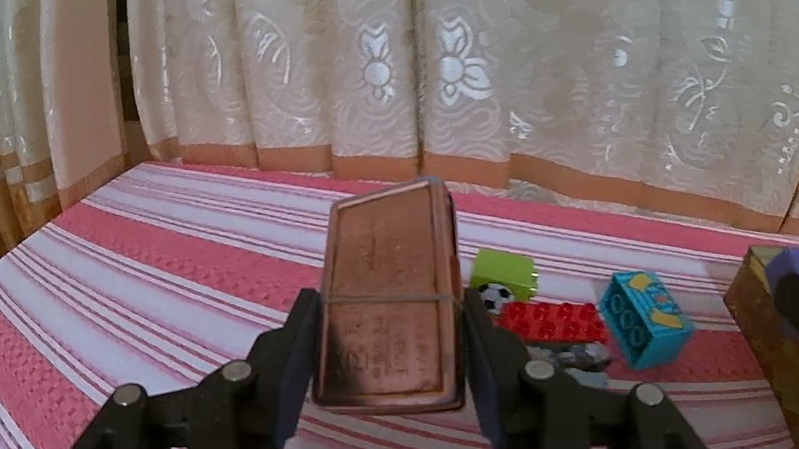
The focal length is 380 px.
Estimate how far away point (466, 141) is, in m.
0.361
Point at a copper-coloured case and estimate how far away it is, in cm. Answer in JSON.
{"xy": [390, 340], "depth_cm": 10.0}
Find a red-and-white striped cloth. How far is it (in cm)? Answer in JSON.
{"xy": [155, 281], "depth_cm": 24.9}
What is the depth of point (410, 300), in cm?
10.5
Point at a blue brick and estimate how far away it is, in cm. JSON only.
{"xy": [642, 314], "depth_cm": 18.4}
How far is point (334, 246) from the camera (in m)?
0.125
